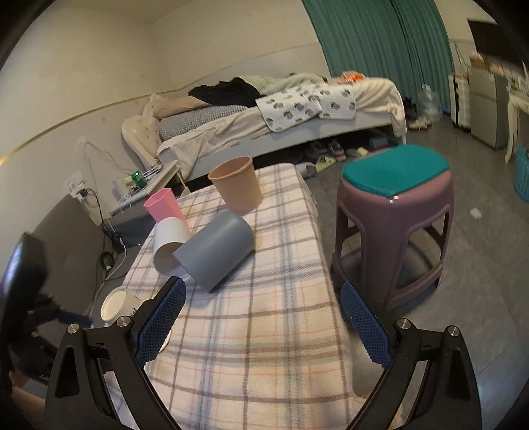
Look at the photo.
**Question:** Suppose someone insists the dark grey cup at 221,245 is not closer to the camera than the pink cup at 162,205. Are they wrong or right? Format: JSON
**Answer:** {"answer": "wrong"}

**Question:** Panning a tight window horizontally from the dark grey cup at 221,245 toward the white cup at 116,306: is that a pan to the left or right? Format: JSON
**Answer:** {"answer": "left"}

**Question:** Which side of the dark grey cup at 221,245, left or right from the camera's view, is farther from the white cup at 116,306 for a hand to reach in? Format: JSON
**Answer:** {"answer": "right"}

